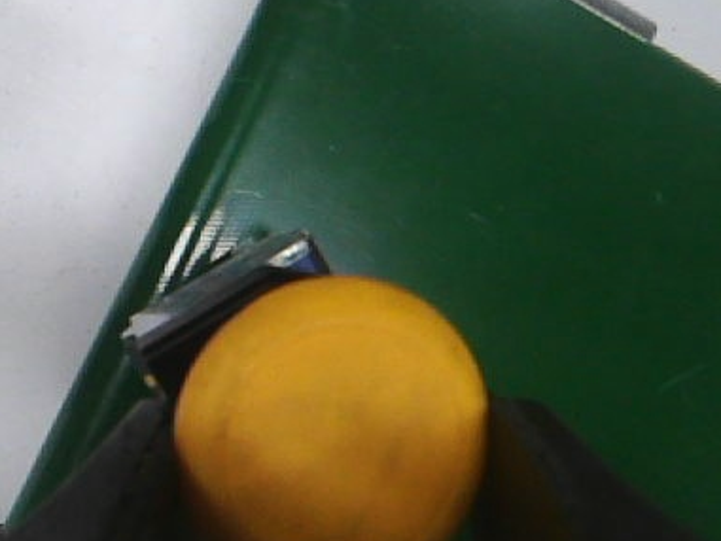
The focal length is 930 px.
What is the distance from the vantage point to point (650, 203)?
0.681 feet

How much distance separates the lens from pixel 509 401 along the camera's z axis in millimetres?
123

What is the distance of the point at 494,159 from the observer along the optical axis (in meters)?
0.198

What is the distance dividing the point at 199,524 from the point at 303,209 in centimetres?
8.5

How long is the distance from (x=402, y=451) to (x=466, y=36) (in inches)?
4.29

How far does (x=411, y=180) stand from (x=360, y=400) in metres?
0.087

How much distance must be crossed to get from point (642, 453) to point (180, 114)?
0.470 feet

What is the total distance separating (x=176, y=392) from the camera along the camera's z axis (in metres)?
0.142

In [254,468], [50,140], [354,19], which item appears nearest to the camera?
[254,468]

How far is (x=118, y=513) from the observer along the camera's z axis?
0.295 feet

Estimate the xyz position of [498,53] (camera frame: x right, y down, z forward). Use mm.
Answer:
(29, -46, 197)

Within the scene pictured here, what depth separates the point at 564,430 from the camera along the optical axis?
113 mm

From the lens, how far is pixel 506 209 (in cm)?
19.9

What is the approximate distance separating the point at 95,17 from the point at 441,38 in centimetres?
10.0

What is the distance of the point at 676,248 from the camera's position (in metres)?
0.210

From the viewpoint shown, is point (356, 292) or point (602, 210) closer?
point (356, 292)

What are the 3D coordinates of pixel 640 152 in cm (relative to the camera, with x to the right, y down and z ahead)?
(6.2, -2.6, 20.7)

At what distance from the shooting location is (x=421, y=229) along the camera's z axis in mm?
194

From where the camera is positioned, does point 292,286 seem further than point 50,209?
No

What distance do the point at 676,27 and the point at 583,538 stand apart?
0.236 metres

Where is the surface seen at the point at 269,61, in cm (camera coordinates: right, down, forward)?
(-1.8, -4.2, 18.6)

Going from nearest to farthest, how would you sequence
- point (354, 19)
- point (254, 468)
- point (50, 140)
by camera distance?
point (254, 468), point (354, 19), point (50, 140)

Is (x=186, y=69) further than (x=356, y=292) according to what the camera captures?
Yes
